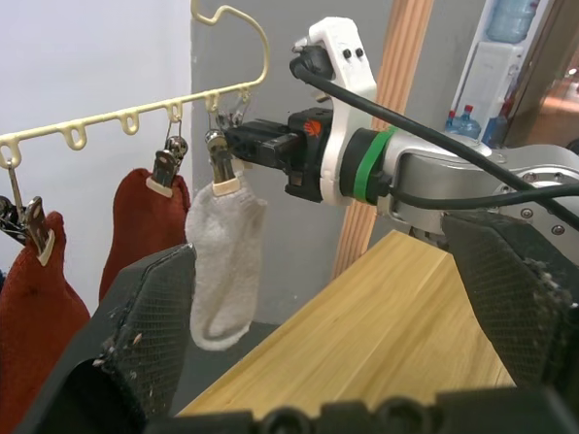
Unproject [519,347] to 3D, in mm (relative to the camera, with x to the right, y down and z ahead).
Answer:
(45, 25, 74)

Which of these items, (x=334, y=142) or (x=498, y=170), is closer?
(x=498, y=170)

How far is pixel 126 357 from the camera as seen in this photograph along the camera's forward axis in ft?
0.21

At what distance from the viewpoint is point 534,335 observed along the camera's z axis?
0.225 feet

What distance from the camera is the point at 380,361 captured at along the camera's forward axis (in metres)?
0.39

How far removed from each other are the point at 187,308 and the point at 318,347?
317 mm

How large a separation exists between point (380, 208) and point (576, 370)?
0.589 feet

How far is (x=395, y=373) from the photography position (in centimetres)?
37.8

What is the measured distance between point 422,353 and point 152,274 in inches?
15.41

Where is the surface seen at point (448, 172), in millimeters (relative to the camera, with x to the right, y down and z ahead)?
(85, -24, 204)

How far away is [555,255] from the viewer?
0.07 metres

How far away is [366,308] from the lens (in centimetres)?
46.1

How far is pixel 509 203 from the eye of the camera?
0.547ft

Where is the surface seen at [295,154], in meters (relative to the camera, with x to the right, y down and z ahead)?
(0.005, -0.041, 0.255)

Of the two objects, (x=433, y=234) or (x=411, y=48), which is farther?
(x=411, y=48)

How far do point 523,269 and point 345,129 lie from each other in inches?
6.81

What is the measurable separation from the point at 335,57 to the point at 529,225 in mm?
163

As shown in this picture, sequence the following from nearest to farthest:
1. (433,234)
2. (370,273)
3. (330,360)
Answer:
(433,234), (330,360), (370,273)

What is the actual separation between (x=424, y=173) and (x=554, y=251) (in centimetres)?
14.5

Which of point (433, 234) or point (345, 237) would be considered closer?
point (433, 234)

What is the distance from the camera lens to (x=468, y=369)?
0.39 metres

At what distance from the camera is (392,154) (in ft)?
0.74

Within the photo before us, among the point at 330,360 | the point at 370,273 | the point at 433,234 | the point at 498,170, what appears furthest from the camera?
the point at 370,273
